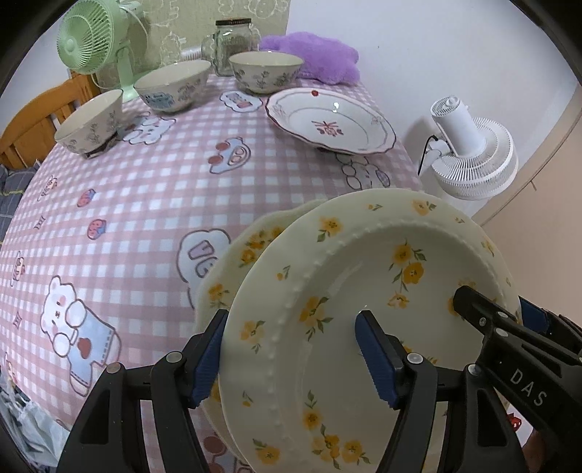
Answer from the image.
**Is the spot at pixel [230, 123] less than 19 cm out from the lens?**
No.

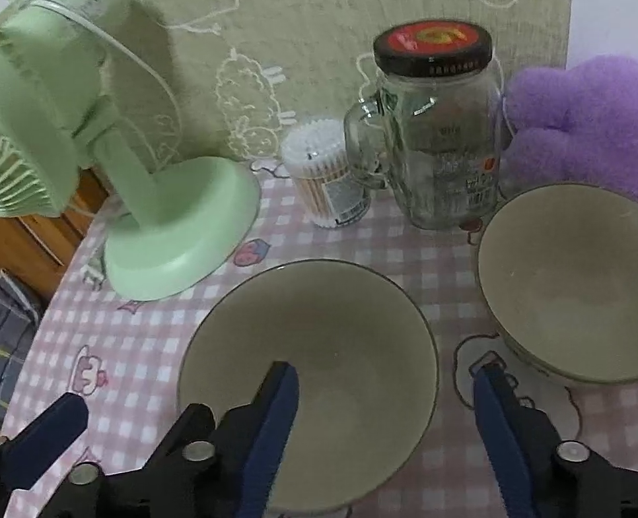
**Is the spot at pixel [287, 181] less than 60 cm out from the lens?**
Yes.

